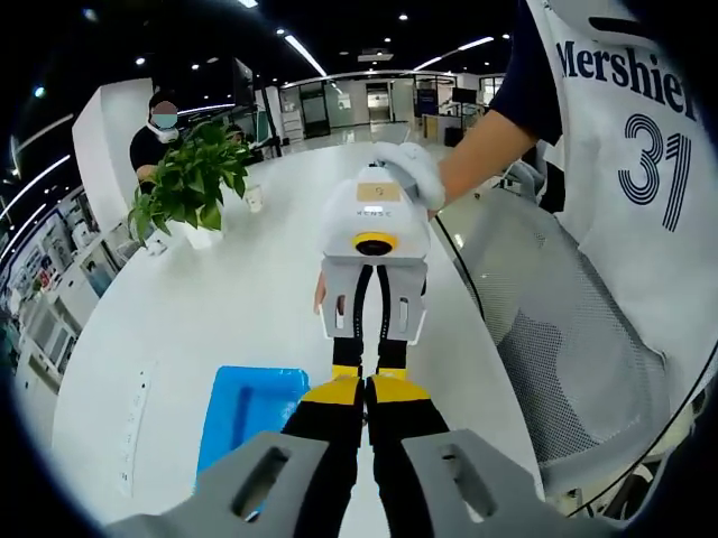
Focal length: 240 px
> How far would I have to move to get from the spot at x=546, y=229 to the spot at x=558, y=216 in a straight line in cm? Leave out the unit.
2.7
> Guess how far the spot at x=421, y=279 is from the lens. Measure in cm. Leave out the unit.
18.3
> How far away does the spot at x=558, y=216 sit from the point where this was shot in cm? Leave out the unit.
24.7
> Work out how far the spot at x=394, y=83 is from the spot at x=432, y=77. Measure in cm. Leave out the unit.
102.1
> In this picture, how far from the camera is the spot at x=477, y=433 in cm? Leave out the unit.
19.4
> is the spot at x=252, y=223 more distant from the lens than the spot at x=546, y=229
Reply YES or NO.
YES.
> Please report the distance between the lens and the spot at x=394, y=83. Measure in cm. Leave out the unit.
472.8
